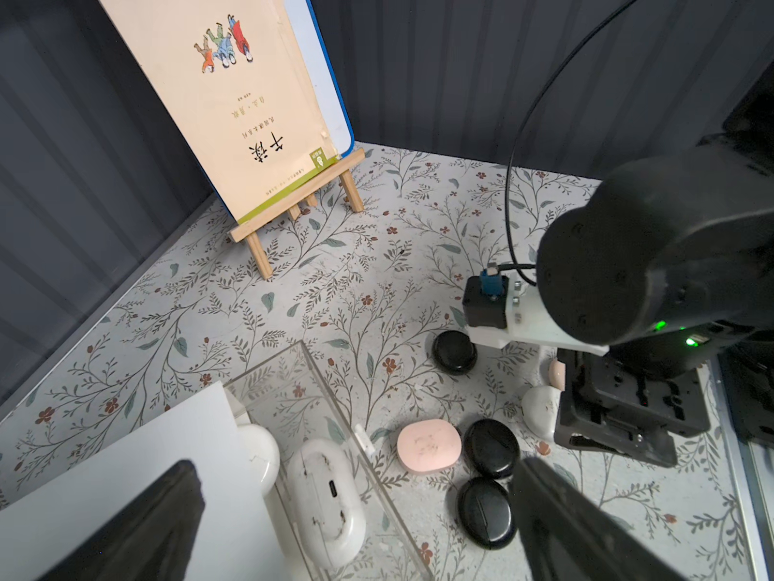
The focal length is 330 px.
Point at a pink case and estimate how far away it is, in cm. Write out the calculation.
Location: (429, 440)
Opposite edges: (398, 454), (460, 437)
Size in pixels = sqrt((460 - 398)**2 + (454 - 437)**2) = 64 px
True size ~ 5.8 cm
Depth = focal length * true size / size in pixels = 330 * 5.8 / 64 = 29.9 cm
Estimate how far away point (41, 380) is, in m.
0.393
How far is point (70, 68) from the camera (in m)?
0.381
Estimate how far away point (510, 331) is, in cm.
23.4
